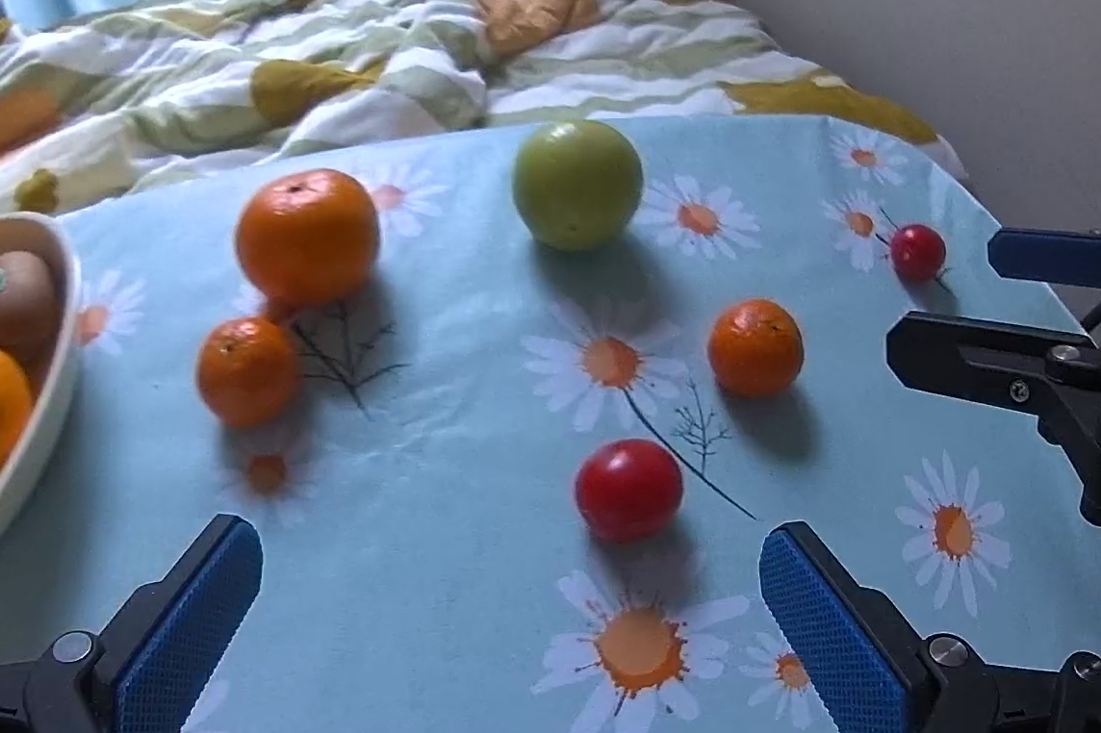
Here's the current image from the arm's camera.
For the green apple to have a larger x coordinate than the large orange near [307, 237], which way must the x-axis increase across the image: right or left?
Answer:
right
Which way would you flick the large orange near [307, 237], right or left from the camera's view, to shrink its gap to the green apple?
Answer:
right
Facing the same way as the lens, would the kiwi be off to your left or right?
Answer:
left
